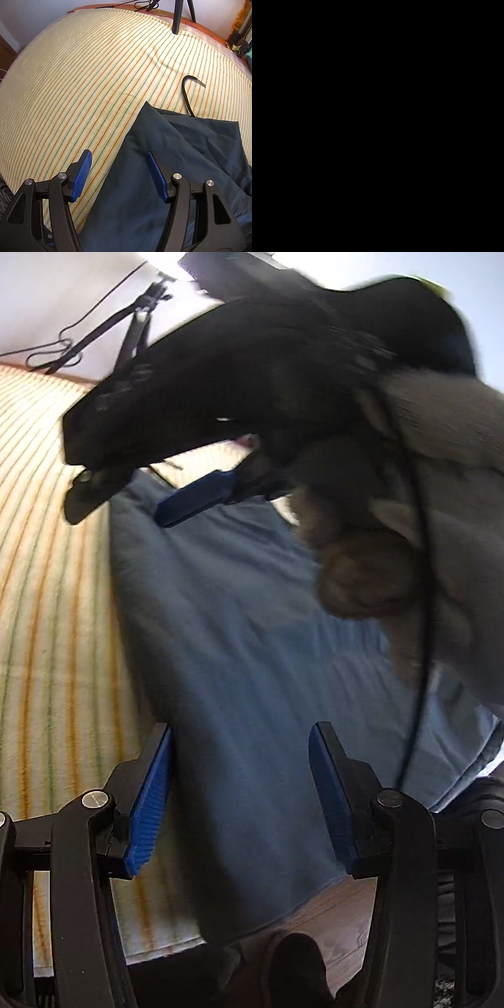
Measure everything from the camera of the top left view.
Measure point (x=16, y=113) to the bed near (x=78, y=81), straight line.
Answer:
around 15.7 cm
Tell me the distance between the camera and the bed near (x=78, y=81).
Answer:
around 17.3 cm
closer one? point (x=68, y=148) / point (x=153, y=198)
Answer:
point (x=153, y=198)
Please report the distance between the lens and point (x=79, y=54).
Answer:
around 18.8 cm
